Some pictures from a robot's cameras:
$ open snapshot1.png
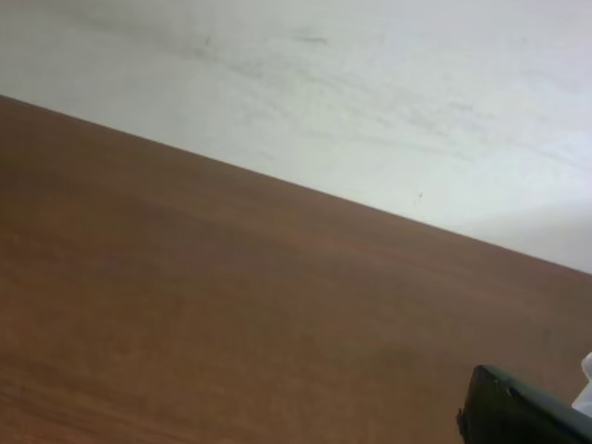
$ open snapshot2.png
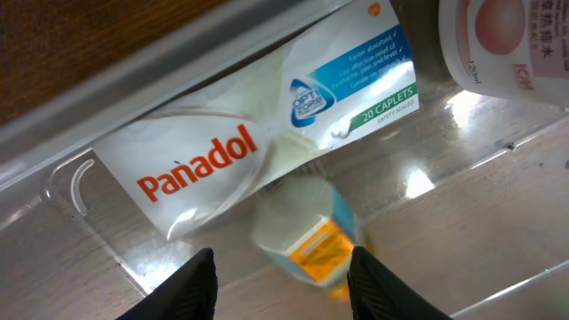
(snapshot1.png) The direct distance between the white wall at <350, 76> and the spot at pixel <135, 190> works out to 0.269 meters.
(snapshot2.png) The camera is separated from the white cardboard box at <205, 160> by 0.109 meters.
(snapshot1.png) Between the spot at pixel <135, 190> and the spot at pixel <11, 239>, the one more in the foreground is the spot at pixel <11, 239>.
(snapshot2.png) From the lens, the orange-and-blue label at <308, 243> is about 0.121 meters away.
